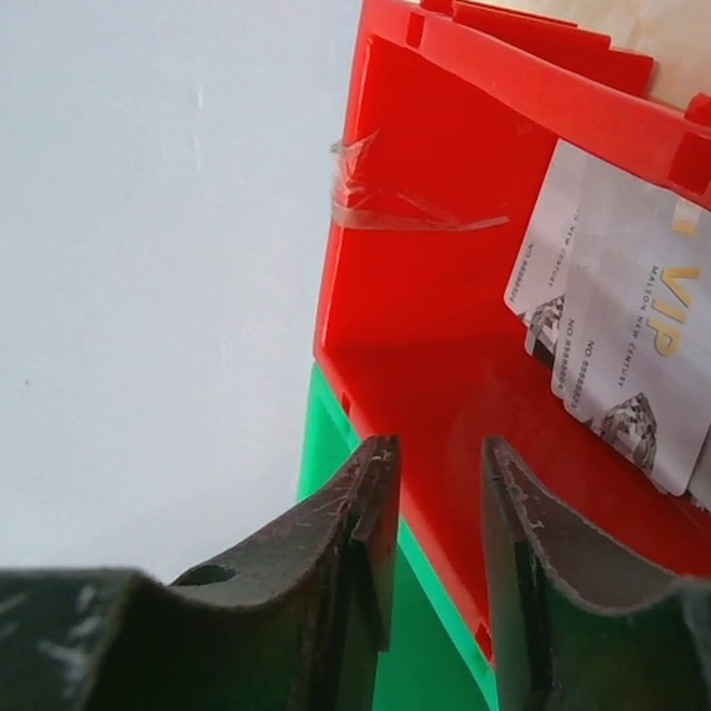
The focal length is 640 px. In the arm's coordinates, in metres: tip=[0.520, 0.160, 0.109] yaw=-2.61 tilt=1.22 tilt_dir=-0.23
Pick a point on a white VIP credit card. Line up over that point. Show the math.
White VIP credit card: at (682, 267)
Going straight down, the gripper lands at: (665, 413)
Error right in the picture ≈ 0.004 m
Error up in the picture ≈ 0.042 m
Picture right, in the arm's axes = (cos(yaw), sin(yaw)) = (cos(-2.61), sin(-2.61)) = (-0.862, -0.507)
Picture up, in the arm's axes = (-sin(yaw), cos(yaw)) = (0.507, -0.862)
Move = error right * picture right + error up * picture up = 0.004 * (-0.862, -0.507) + 0.042 * (0.507, -0.862) = (0.018, -0.038) m
New position = tip + move = (0.520, 0.160) + (0.018, -0.038) = (0.538, 0.122) m
Distance to move = sqrt(0.018^2 + (-0.038)^2) = 0.042 m
Lined up already (within 0.02 m)? 0.042 >= 0.02, so no
